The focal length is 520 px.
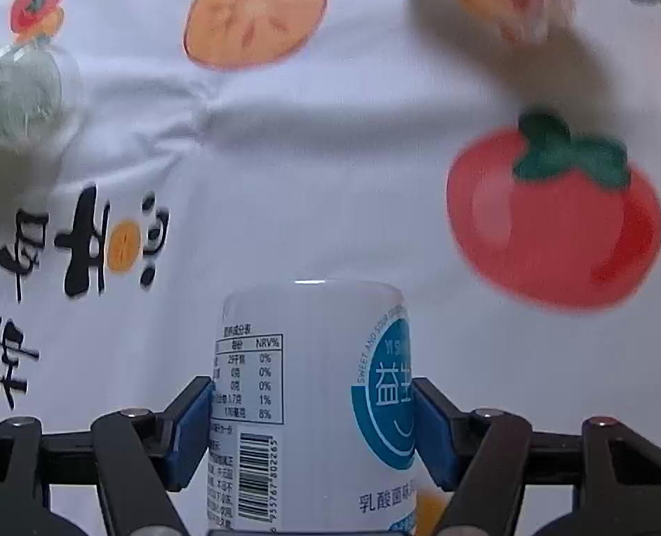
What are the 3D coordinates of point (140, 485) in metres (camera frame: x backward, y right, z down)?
(-0.069, -0.028, 0.032)

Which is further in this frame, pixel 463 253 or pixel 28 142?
pixel 28 142

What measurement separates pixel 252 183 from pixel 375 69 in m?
0.08

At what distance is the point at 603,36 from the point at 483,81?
0.242ft

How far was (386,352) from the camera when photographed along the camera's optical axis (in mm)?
118

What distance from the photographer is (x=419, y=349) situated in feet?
0.66

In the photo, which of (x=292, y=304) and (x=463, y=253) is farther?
(x=463, y=253)

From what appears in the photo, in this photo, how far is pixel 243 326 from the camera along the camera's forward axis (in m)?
0.12

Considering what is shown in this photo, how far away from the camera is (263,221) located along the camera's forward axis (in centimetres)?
22.7

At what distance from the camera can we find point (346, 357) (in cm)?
11.4

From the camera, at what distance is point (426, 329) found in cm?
20.2

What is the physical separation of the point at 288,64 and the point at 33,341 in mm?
192

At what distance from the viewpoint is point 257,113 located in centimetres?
24.2

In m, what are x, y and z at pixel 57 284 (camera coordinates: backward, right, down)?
(-0.240, -0.138, 0.009)

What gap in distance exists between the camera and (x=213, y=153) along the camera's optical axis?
240 mm

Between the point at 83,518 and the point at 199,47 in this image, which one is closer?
the point at 83,518

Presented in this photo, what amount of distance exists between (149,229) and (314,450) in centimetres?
16.2

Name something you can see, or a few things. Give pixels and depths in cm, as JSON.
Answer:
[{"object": "blue label", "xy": [386, 406], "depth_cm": 11.6}]
